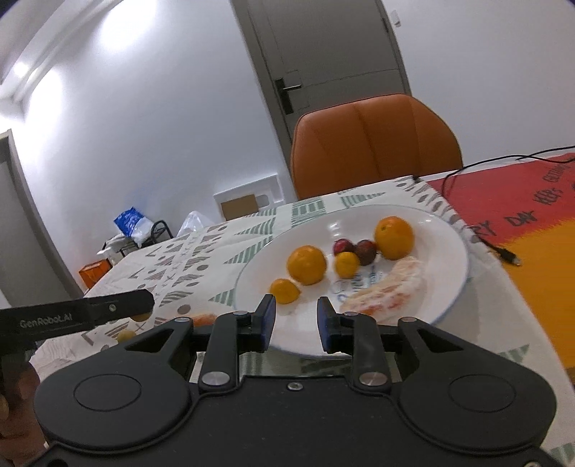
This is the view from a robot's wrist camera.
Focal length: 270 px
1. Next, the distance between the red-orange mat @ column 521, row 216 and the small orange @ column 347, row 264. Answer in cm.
Close to 24.7 cm.
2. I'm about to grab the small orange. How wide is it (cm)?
I'd say 2.5 cm.
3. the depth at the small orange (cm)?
Around 24.9 cm.
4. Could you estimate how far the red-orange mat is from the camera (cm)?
25.2 cm from the camera.
